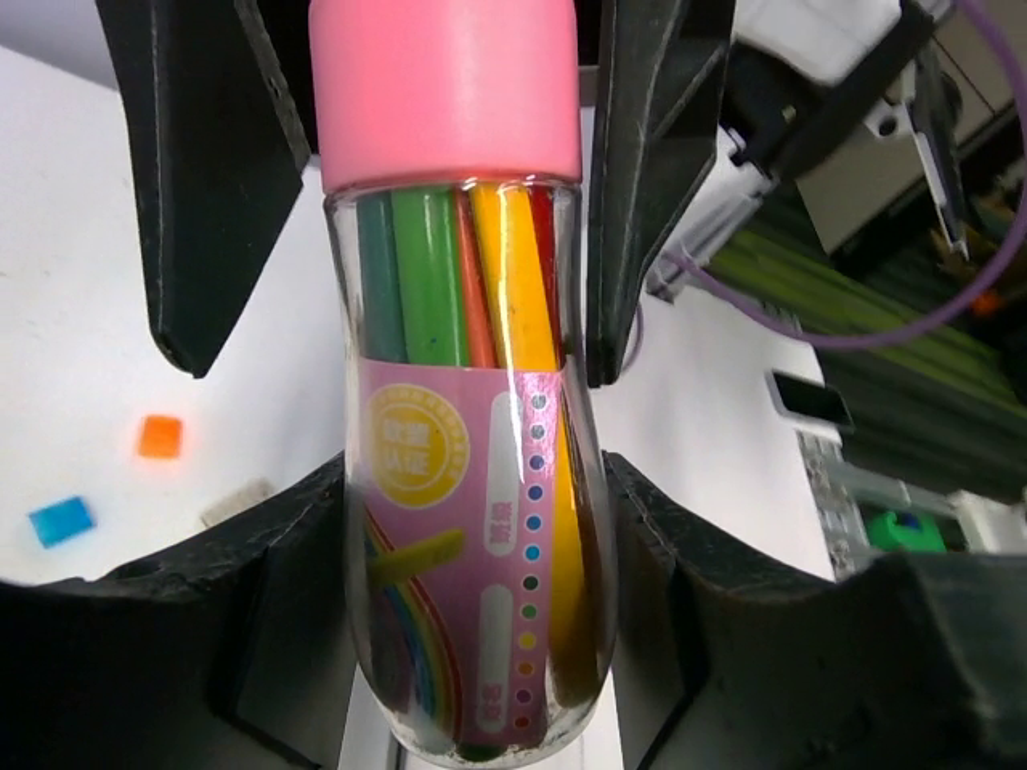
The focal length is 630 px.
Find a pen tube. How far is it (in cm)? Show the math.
Location: (478, 557)
Endpoints: (346, 388), (575, 373)
Size in the image = √((575 − 346)² + (388 − 373)²) = 229 px
Actual size ≈ 3.8 cm
Depth = focal length × actual size ÷ size in the image = 630 × 3.8 ÷ 229 = 10.5 cm
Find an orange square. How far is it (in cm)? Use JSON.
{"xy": [162, 432], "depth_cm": 48.6}
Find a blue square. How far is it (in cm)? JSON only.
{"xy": [61, 520], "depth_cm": 42.3}
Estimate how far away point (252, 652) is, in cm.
7.7
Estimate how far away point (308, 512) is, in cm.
10.0
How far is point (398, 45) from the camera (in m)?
0.086
